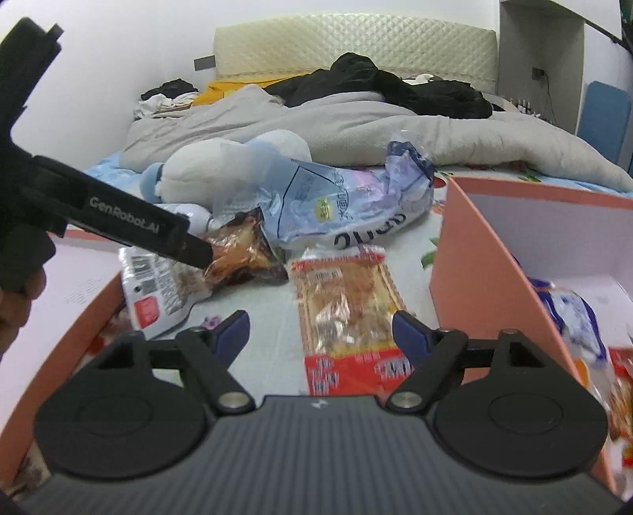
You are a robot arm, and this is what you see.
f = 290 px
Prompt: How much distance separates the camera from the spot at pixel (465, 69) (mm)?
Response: About 1432 mm.

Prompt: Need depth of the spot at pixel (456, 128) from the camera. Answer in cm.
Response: 55.0 cm or so.

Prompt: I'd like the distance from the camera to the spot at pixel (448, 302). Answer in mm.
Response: The depth is 221 mm.

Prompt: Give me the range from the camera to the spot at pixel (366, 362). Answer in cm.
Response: The spot at pixel (366, 362) sits about 21.7 cm away.

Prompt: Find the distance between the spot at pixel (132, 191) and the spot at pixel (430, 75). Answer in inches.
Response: The distance is about 55.1 in.

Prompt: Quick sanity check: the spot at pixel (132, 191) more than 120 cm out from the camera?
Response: nope

